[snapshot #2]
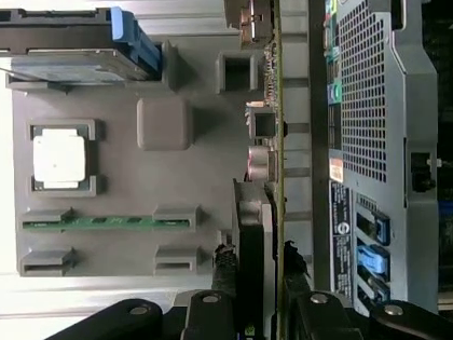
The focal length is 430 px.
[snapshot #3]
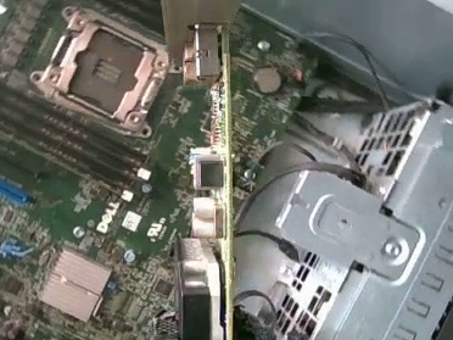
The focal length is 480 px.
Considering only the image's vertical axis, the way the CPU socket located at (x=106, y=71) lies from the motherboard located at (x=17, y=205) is up.
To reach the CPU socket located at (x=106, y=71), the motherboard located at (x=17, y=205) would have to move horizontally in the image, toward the right.
